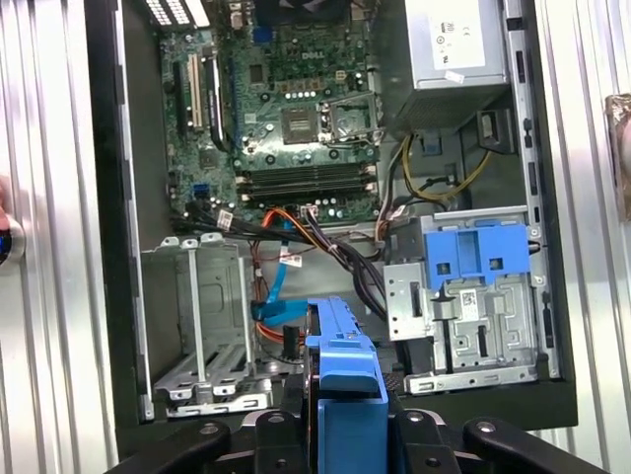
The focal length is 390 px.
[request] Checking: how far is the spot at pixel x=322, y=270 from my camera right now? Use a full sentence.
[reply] The spot at pixel x=322, y=270 lies at roughly 0.470 metres from the camera.
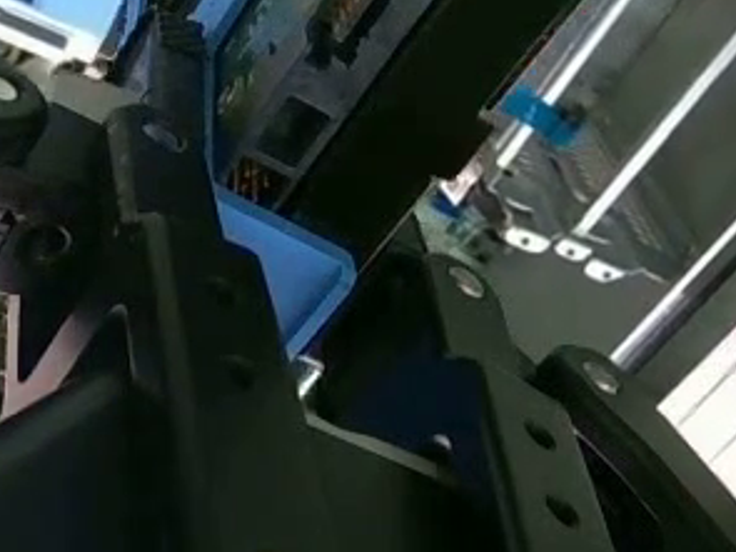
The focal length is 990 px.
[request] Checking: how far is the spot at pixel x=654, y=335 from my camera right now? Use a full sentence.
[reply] The spot at pixel x=654, y=335 lies at roughly 0.394 metres from the camera.
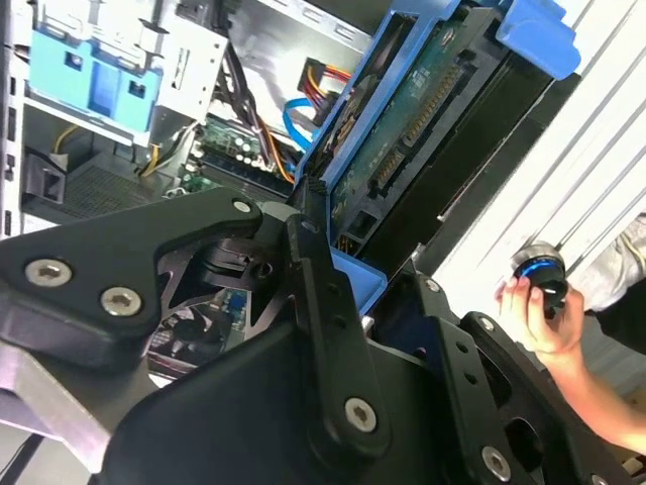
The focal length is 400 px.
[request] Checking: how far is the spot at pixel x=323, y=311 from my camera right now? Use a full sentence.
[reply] The spot at pixel x=323, y=311 lies at roughly 0.081 metres from the camera.
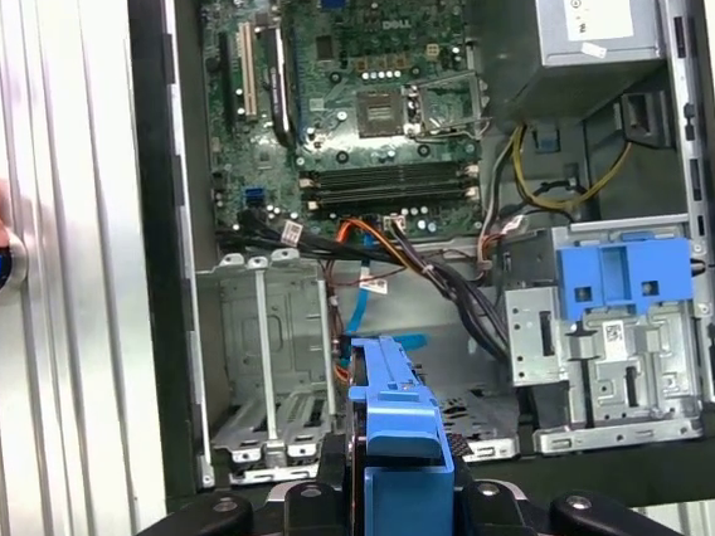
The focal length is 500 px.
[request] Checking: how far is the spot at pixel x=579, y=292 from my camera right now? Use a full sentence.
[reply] The spot at pixel x=579, y=292 lies at roughly 0.312 metres from the camera.
